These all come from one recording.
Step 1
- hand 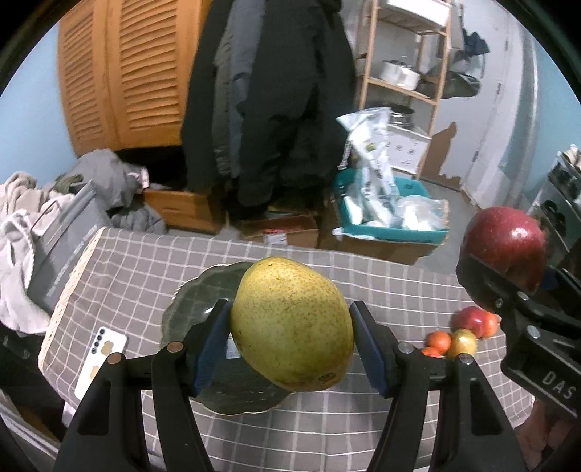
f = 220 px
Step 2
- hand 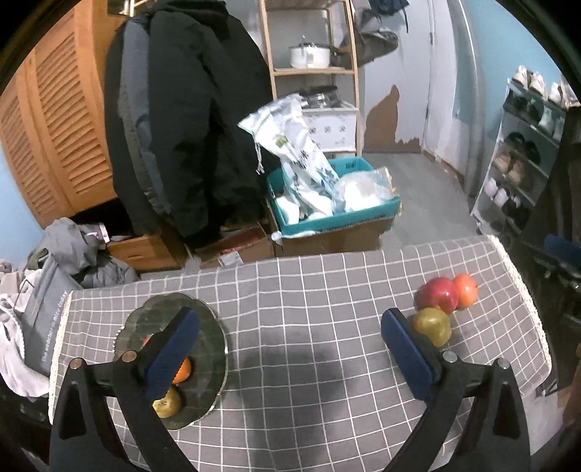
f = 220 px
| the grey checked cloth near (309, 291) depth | 39 cm. |
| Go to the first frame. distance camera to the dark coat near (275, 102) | 43 cm. |
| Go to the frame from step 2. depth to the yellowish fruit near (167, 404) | 22 cm. |
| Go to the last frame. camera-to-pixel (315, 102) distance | 72 cm. |
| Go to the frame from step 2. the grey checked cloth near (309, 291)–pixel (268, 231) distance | 50 cm. |
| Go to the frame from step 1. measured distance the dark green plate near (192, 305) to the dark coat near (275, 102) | 46 cm. |
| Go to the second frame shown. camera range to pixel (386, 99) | 129 cm. |
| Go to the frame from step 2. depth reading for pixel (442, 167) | 143 cm. |
